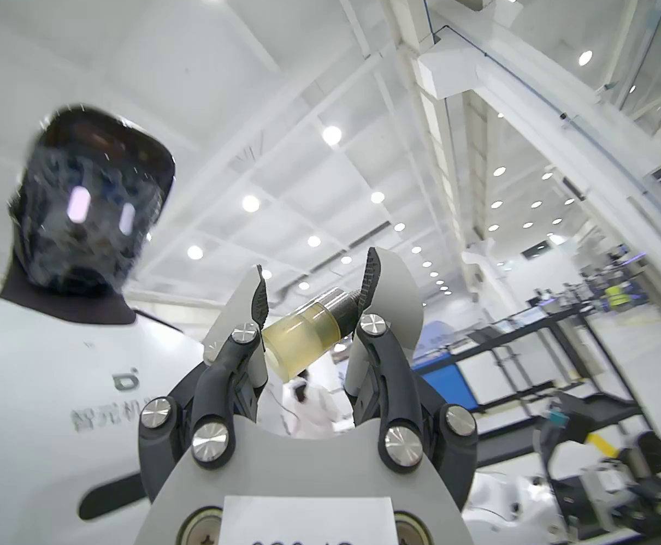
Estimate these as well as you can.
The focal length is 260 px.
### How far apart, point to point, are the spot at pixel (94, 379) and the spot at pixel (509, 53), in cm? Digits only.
468.5

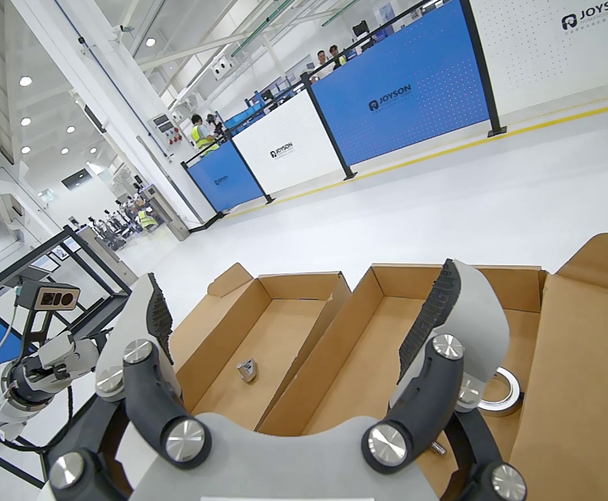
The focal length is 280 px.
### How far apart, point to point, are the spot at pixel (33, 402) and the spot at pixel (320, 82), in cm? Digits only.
309.3

